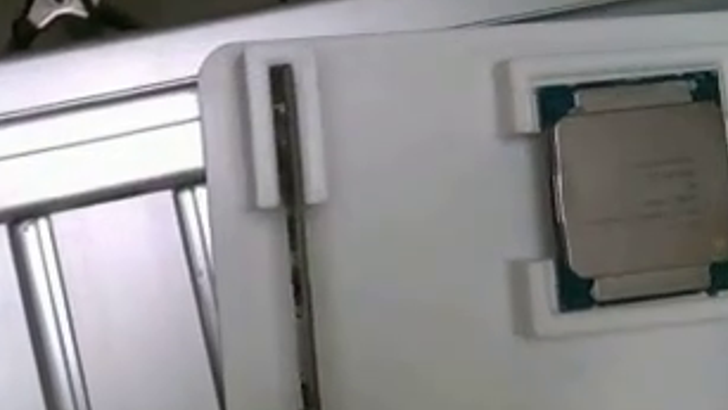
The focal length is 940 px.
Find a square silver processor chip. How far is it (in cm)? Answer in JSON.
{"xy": [646, 209], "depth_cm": 21.3}
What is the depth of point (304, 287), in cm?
20.9
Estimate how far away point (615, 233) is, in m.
0.213
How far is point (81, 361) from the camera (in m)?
0.222
